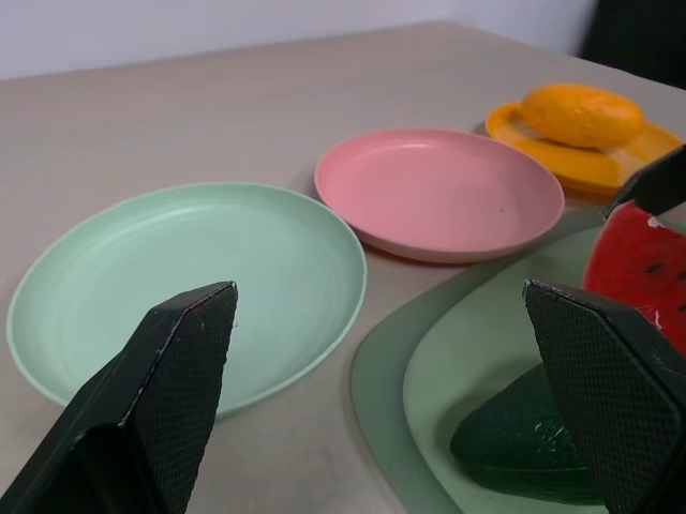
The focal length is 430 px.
- distance from the surface at (473, 196) to the surface at (433, 141)?
[1] 17 cm
[2] 8 cm
- 2
- Can you tell me which is farther away, the surface at (473, 196) or the surface at (481, 356)?
[1] the surface at (473, 196)
[2] the surface at (481, 356)
- 1
- What's the camera depth reading for the surface at (488, 235)?
[1] 59 cm
[2] 30 cm
- 2
- What's nearer the camera in this picture, the surface at (472, 403) or the surface at (659, 495)?
[1] the surface at (659, 495)
[2] the surface at (472, 403)
- 1
